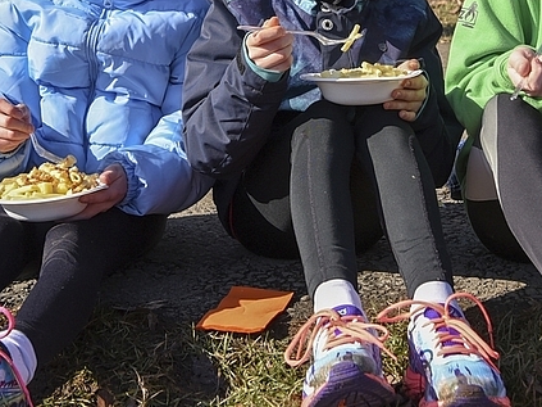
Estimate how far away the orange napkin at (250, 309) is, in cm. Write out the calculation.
Endpoints: (196, 328), (293, 293)
Real size ≈ 24.2 cm
Apparent size = √((293 - 196)² + (328 - 293)²) = 103 px
Focal length ≈ 970 px
Distance = focal length · real size / apparent size = 970 · 24.2 / 103 = 227.9 cm
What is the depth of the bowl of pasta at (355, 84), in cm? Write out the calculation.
Endpoints: (302, 75), (423, 75)
Real size ≈ 27.0 cm
Apparent size = 423 - 302 = 121 px
Distance = focal length · real size / apparent size = 970 · 27.0 / 121 = 216.4 cm
